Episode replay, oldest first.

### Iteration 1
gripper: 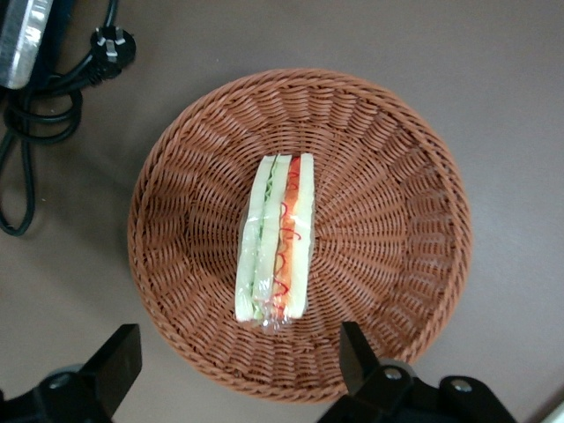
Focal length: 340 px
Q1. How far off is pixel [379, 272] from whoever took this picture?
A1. 33.0 centimetres

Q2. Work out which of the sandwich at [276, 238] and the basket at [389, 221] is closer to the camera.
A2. The sandwich

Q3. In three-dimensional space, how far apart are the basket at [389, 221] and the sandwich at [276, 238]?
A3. 12.8 centimetres


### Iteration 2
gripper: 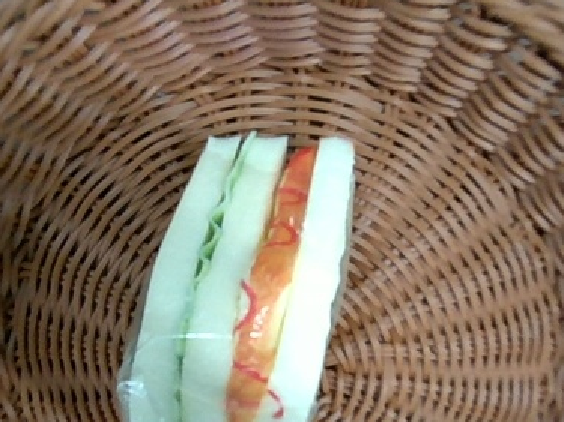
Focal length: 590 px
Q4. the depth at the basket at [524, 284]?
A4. 21.8 centimetres

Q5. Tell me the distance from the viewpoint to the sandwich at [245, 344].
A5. 14.3 centimetres

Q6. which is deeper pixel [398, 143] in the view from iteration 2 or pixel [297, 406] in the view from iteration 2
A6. Pixel [398, 143] in the view from iteration 2

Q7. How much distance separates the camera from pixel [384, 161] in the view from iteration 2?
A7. 21.6 centimetres

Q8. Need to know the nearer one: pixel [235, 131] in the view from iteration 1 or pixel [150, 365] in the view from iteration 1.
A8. Pixel [235, 131] in the view from iteration 1

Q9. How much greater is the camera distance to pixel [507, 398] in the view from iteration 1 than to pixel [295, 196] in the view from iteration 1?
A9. 9.2 centimetres

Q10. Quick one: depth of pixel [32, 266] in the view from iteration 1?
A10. 35.8 centimetres

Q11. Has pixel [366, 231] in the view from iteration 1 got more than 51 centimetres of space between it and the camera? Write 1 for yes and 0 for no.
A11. 0

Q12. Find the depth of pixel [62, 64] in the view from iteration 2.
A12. 19.2 centimetres

